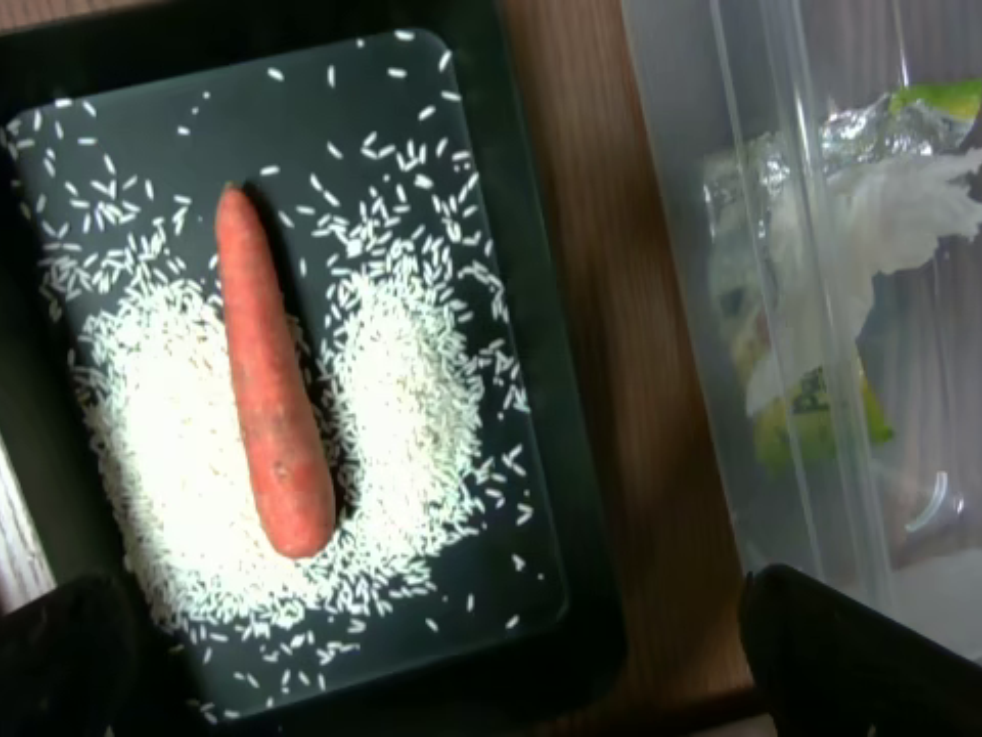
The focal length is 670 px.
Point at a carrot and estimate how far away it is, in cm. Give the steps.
Location: (277, 422)
Endpoints: (232, 186), (306, 555)
Size in pixels = sqrt((306 - 232)**2 + (555 - 186)**2) = 376 px
True size ~ 13.7 cm
Distance = focal length * true size / size in pixels = 670 * 13.7 / 376 = 24.4 cm
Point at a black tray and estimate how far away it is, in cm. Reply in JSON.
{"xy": [510, 676], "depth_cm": 27.7}
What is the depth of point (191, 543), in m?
0.261
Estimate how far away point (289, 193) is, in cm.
24.6
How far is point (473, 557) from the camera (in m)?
0.277
